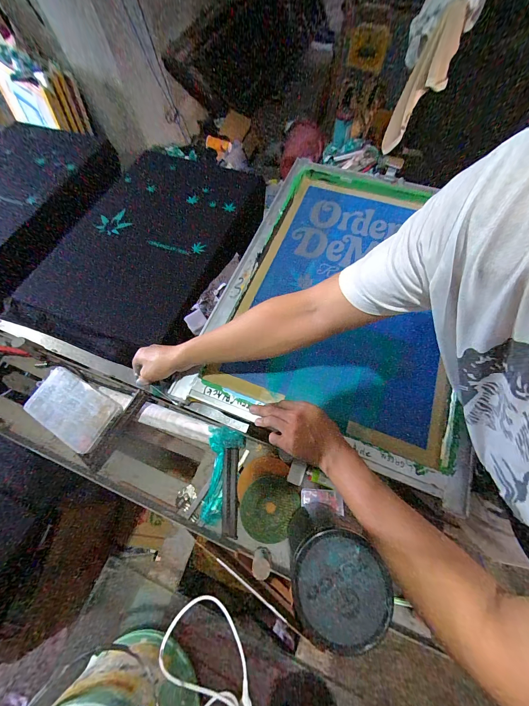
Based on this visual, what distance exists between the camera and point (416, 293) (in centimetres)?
28.2

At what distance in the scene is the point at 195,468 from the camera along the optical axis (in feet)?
1.567

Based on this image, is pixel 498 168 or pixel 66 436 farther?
pixel 66 436

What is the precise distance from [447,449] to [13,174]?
1409 millimetres

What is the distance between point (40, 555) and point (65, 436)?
233 millimetres

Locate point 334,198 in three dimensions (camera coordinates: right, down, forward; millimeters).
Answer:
(197, -433, 741)

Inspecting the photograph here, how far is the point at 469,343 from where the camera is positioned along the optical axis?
26.9 centimetres

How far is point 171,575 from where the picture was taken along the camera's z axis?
1.359ft

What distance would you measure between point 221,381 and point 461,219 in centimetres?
44.1

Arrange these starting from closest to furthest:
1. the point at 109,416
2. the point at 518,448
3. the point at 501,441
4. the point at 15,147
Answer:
the point at 518,448, the point at 501,441, the point at 109,416, the point at 15,147

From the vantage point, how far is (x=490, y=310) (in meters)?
0.233

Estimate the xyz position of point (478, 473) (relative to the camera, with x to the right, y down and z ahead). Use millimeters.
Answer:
(346, 194, 425)

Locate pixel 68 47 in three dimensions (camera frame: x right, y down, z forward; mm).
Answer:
(-936, -1454, 1256)

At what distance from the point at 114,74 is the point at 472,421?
2.024 meters

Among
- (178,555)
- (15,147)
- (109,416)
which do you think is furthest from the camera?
(15,147)

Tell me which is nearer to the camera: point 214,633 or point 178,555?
point 214,633

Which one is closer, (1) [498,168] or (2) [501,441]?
(1) [498,168]

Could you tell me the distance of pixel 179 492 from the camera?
1.500 ft

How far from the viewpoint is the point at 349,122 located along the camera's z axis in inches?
63.15

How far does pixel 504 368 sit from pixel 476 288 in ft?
0.345

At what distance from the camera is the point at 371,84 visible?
1.433 meters

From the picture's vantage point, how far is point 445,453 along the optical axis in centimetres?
44.9

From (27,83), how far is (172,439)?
1993 mm
